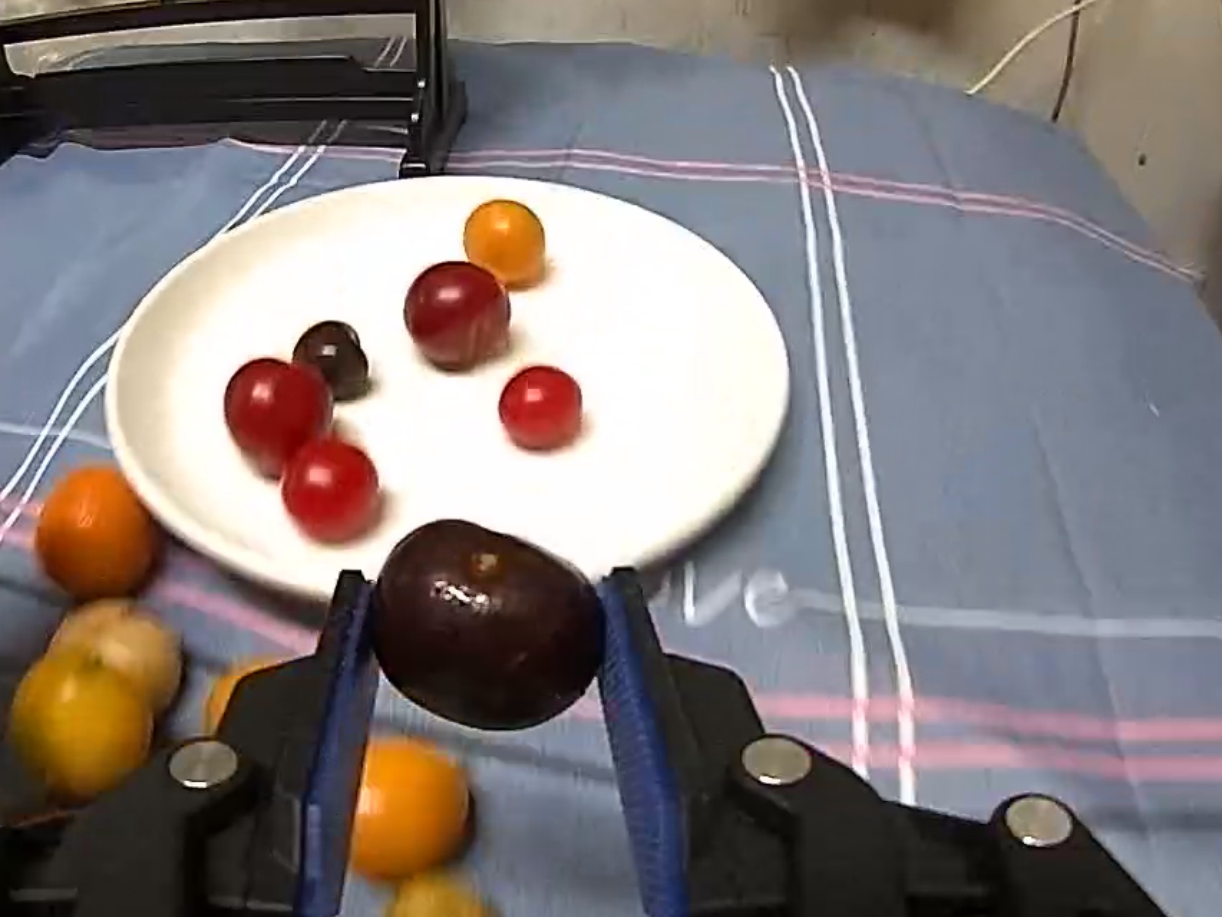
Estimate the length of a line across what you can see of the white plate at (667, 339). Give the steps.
True span ≈ 24.8 cm
Edges: (106, 410), (785, 353)
Span in pixels = sqrt((785 - 106)^2 + (410 - 353)^2) = 681 px
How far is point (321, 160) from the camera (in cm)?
53.6
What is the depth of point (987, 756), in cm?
19.9
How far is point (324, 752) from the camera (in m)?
0.081
